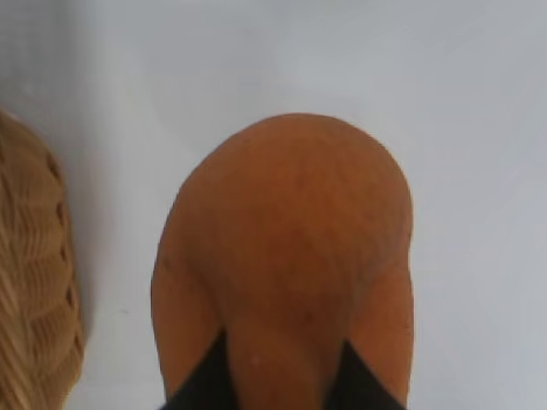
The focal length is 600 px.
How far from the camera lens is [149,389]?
30.1 centimetres

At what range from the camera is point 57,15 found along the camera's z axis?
0.292 m

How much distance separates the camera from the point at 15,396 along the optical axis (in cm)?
21.0

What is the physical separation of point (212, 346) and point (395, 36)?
7.88 inches

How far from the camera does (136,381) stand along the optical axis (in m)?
0.302

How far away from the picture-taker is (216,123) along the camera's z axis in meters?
0.281

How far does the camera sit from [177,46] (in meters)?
0.282

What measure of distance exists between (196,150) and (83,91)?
64 millimetres

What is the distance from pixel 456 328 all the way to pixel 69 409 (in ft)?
0.642

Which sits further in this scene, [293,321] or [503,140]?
[503,140]

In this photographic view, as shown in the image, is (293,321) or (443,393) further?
(443,393)

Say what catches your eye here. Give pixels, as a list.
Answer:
- orange [292,229]

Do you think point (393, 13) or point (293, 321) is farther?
point (393, 13)

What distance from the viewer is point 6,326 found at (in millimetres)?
207

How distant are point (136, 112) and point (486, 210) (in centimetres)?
16.8

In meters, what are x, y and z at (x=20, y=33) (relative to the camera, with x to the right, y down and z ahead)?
(-0.125, -0.085, 0.297)

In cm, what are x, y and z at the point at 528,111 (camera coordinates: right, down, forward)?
(10.9, -4.0, 25.5)

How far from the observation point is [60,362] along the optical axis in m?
0.262
